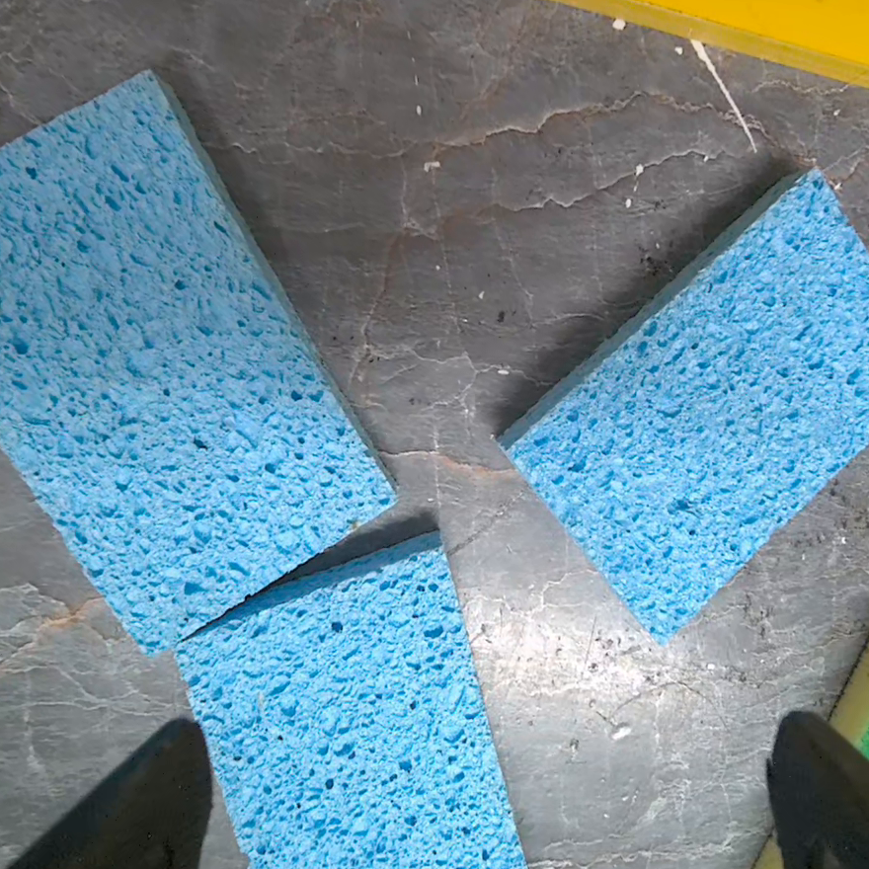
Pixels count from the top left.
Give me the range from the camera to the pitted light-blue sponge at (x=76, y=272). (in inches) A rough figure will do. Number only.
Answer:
6
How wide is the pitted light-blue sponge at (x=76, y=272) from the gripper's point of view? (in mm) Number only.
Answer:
76
